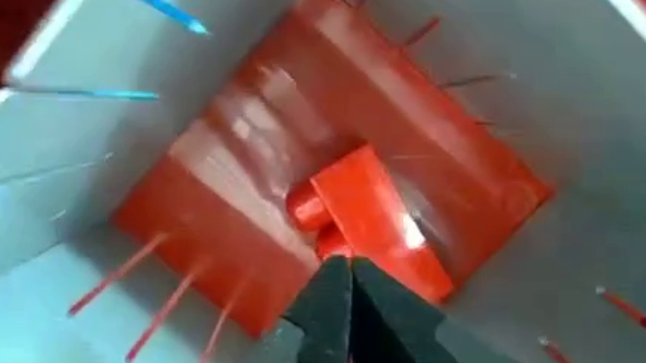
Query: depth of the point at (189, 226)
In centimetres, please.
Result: around 28.6 centimetres
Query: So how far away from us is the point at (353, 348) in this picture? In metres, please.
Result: around 0.093 metres
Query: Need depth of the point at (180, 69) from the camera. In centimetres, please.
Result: around 19.3 centimetres
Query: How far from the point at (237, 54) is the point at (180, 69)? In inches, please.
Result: around 2.5 inches
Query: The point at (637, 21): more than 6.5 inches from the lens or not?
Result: no
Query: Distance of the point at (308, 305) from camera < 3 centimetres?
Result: no
